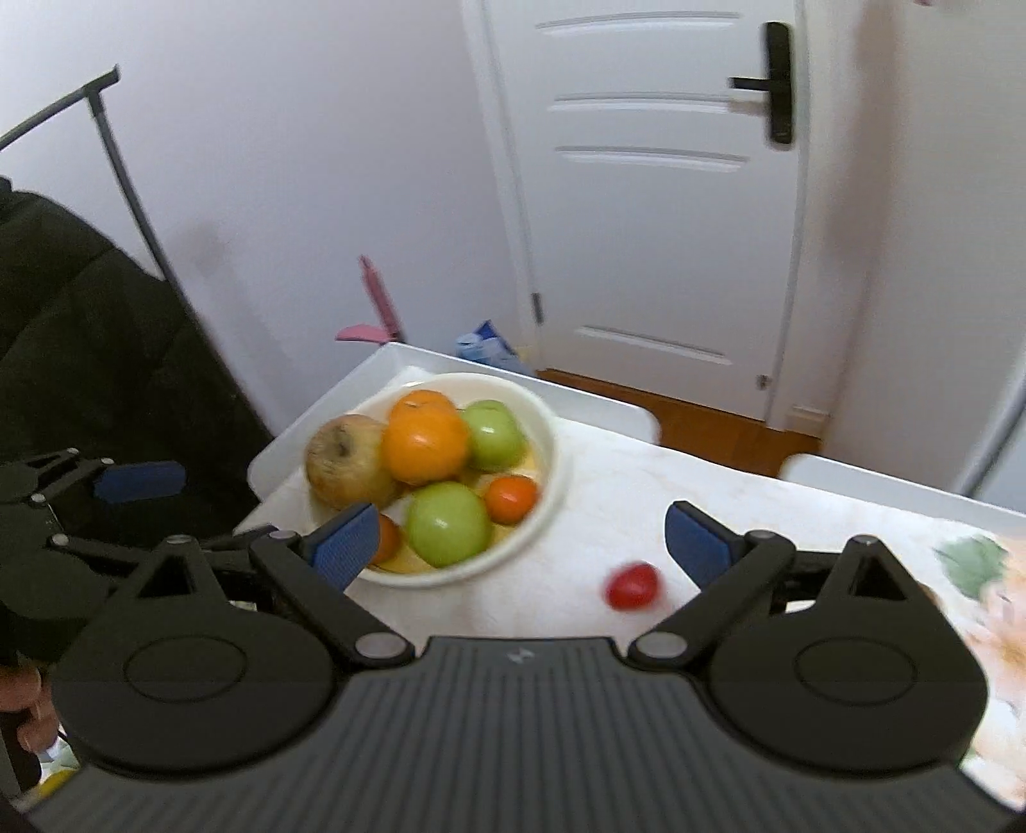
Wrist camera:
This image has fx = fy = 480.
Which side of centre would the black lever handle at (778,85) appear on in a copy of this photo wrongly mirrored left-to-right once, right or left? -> left
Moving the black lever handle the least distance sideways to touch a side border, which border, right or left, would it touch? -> right
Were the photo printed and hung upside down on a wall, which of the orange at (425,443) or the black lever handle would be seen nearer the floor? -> the black lever handle
